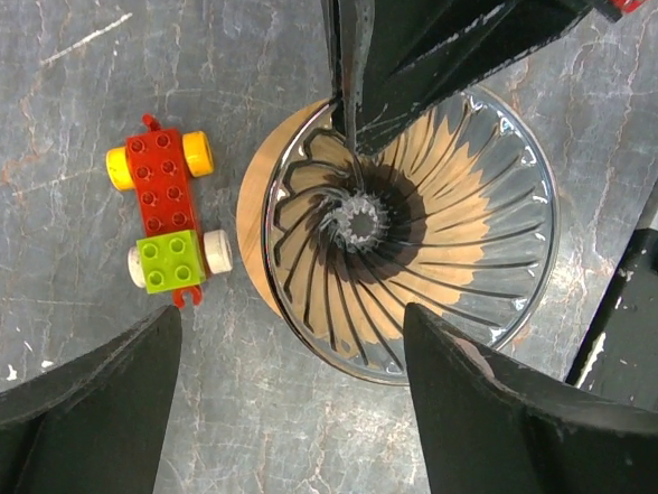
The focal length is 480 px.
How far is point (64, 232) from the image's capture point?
31.3cm

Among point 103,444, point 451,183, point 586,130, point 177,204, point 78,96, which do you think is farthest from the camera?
point 586,130

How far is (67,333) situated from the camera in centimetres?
31.5

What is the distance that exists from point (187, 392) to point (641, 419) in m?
0.297

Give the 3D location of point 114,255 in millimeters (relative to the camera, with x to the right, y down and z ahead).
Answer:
(-145, 6, 316)

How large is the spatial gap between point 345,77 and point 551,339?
27.0 centimetres

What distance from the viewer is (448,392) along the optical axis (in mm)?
106

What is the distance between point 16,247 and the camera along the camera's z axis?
311mm

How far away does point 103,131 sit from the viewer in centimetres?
31.4

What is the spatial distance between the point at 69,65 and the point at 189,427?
256 mm

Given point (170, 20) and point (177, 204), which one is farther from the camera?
point (170, 20)

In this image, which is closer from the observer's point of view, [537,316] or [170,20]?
[170,20]

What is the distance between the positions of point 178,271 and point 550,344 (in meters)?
0.252

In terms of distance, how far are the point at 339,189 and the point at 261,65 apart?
158 millimetres

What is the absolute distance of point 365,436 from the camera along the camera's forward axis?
1.088 feet

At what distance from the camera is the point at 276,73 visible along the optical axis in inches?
12.65

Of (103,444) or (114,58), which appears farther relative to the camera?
(114,58)

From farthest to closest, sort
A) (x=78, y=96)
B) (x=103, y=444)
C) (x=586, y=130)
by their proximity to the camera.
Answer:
(x=586, y=130)
(x=78, y=96)
(x=103, y=444)

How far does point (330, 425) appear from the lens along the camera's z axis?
0.330 metres

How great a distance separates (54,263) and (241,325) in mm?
133

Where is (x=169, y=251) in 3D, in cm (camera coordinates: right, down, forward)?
(-9.2, 0.3, 27.2)

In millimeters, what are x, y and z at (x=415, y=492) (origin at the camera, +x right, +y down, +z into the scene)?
(59, 170, 335)

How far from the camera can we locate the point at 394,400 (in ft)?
1.091
